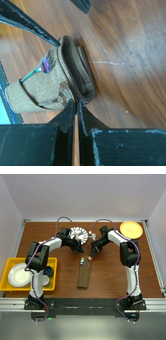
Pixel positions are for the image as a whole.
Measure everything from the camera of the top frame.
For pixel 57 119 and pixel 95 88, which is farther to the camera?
pixel 95 88

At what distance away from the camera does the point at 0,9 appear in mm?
80

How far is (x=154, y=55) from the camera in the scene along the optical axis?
11.9cm

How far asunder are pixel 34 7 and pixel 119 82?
187 mm

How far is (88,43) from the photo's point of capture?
164mm

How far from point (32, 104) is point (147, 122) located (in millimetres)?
184

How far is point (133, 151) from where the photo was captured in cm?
3.0

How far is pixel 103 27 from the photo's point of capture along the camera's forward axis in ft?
0.479

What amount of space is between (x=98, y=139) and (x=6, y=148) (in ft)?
0.069

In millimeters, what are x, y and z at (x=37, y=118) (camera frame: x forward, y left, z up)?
(316, 108, -84)

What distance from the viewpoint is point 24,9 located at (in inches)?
9.67

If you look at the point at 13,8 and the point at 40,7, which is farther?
the point at 40,7

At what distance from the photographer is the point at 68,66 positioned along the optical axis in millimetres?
162

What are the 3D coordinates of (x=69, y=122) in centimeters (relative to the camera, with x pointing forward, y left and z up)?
(8.3, 0.8, -2.4)

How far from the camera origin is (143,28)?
0.120 metres

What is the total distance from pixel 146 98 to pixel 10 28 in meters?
0.315

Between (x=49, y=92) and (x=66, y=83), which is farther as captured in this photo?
(x=49, y=92)
